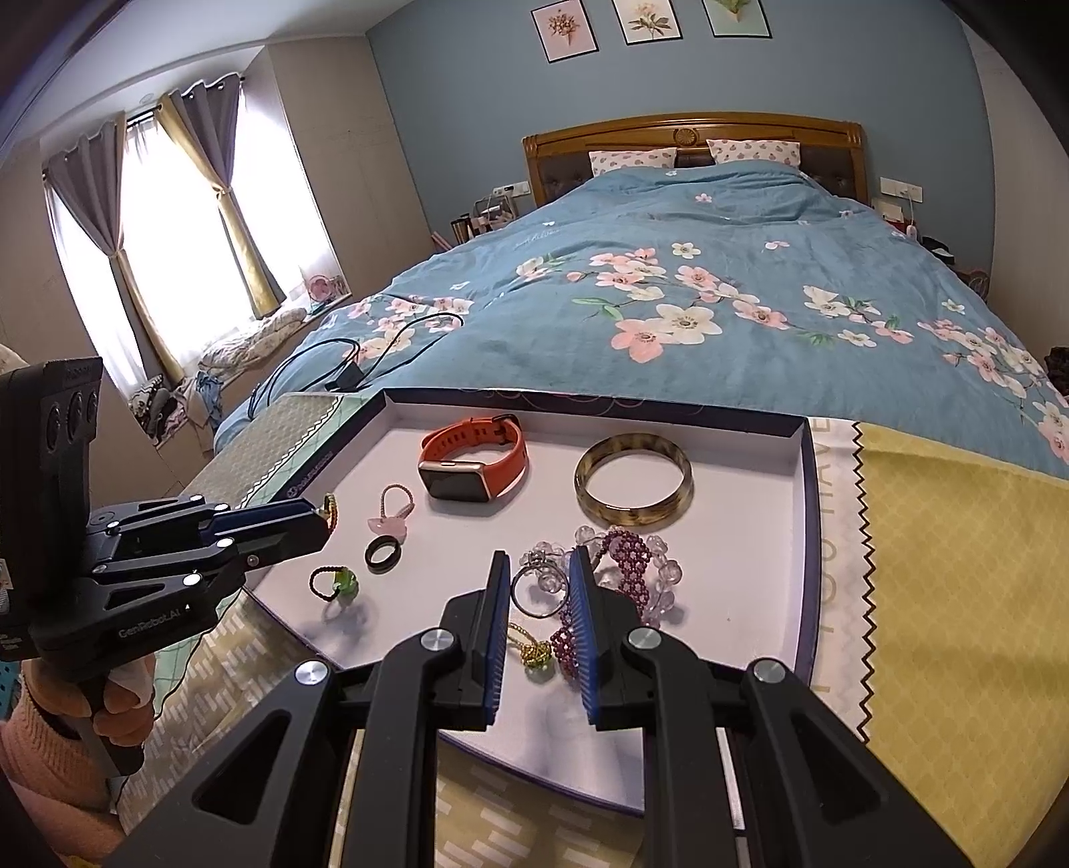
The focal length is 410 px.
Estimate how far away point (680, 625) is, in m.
0.15
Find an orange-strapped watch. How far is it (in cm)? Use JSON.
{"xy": [447, 480], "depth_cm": 22.5}
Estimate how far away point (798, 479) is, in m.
0.18
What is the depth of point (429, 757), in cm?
5.0
